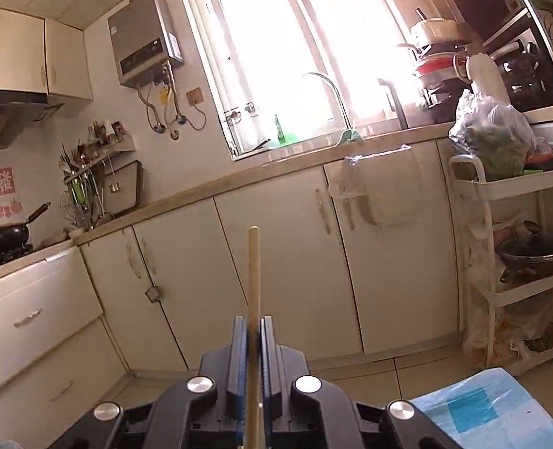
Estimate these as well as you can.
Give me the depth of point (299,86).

1409mm

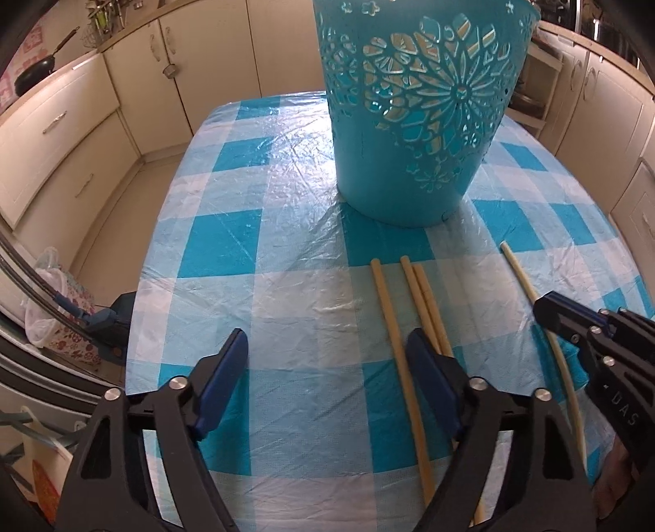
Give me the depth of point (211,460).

84mm

